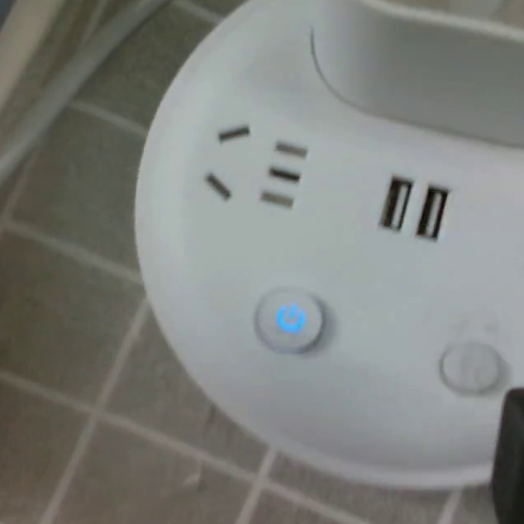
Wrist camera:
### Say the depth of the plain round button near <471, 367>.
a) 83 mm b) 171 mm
b

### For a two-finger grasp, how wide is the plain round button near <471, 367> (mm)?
14 mm

